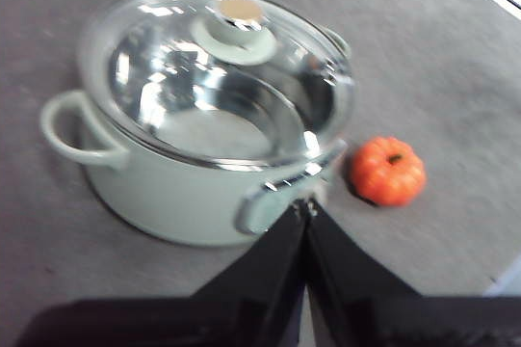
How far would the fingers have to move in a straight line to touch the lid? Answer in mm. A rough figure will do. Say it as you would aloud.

Three hundred ninety-five millimetres

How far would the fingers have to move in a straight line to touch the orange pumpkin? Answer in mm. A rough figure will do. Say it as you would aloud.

Three hundred fifty-eight millimetres

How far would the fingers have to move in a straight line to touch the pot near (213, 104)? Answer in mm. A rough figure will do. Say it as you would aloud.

Four hundred twelve millimetres

